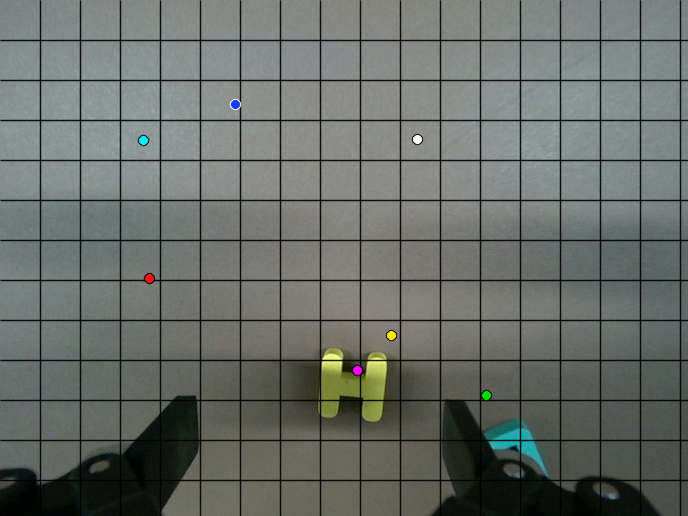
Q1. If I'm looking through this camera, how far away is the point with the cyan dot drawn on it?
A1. around 17.8 centimeters

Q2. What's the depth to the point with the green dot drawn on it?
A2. around 19.4 centimeters

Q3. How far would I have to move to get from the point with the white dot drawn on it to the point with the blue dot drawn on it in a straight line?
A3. around 7.8 centimeters

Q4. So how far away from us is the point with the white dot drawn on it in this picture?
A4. around 17.5 centimeters

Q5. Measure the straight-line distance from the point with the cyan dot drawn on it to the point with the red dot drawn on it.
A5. around 6.1 centimeters

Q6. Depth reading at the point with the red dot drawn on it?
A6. around 18.9 centimeters

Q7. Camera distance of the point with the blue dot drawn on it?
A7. around 17.5 centimeters

